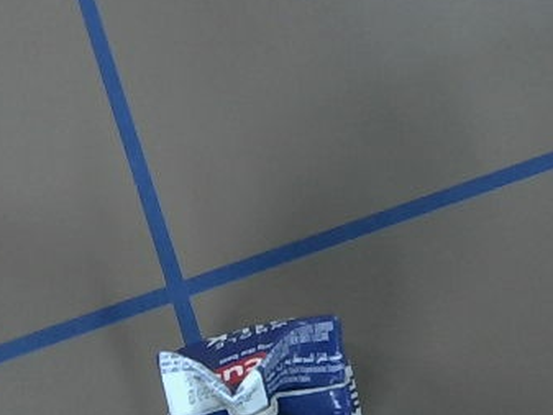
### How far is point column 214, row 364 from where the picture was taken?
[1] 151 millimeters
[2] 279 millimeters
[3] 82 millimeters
2

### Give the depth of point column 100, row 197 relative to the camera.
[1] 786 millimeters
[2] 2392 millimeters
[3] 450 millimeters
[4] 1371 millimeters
3

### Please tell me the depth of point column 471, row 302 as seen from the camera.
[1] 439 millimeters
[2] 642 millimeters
1

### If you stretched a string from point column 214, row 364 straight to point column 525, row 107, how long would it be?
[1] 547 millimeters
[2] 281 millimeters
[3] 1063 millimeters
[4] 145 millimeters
2

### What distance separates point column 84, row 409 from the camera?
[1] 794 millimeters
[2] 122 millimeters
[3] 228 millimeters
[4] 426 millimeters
4

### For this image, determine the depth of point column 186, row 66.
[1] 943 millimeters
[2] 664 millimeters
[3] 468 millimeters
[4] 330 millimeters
3

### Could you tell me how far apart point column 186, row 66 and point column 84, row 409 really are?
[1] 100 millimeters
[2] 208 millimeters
2

